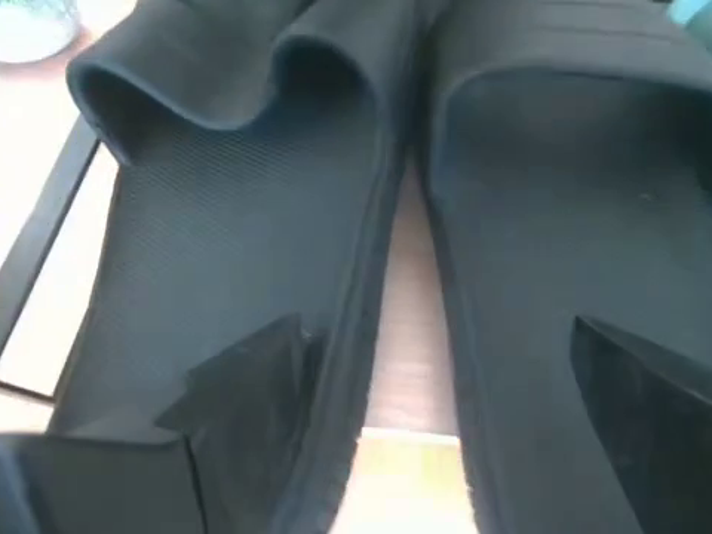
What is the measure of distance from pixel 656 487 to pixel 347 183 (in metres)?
0.10

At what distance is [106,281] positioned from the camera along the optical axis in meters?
0.13

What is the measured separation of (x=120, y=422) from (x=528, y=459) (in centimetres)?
8.9

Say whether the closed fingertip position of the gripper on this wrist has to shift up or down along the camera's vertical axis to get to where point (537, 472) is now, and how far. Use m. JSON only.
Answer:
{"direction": "down", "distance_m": 0.029}

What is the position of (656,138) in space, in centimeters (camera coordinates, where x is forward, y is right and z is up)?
(15.7, 10.2, 4.4)

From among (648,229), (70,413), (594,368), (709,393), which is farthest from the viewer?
(648,229)

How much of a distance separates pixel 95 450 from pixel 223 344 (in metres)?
0.08

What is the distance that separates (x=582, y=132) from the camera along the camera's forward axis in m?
0.16

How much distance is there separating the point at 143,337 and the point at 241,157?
0.06 m

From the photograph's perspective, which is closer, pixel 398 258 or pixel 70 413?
pixel 70 413

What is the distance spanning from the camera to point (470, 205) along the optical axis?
0.15m

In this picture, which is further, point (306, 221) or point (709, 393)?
point (306, 221)

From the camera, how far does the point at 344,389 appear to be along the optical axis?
114 millimetres

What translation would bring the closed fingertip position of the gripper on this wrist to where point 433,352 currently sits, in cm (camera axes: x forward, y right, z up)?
(4.3, 0.7, -0.8)

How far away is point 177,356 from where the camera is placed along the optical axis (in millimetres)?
119

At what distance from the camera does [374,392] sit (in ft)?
0.48

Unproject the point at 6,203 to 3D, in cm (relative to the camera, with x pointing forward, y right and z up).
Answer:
(35.8, -24.9, 4.5)

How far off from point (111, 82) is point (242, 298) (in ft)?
0.24

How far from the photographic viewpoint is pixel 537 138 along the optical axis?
15.7 cm

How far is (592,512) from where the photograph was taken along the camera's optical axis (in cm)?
10.4

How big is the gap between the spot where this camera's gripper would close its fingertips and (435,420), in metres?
0.04

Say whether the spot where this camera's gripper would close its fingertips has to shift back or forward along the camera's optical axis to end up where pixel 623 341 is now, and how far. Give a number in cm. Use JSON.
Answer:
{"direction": "back", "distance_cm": 2.0}

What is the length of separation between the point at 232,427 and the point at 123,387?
5.6 centimetres

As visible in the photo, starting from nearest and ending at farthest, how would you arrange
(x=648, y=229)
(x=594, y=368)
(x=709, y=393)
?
(x=709, y=393) < (x=594, y=368) < (x=648, y=229)

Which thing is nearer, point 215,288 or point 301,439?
point 301,439

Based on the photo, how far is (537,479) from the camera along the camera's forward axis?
108 millimetres

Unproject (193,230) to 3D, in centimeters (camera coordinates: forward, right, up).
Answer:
(13.5, -4.4, 1.0)
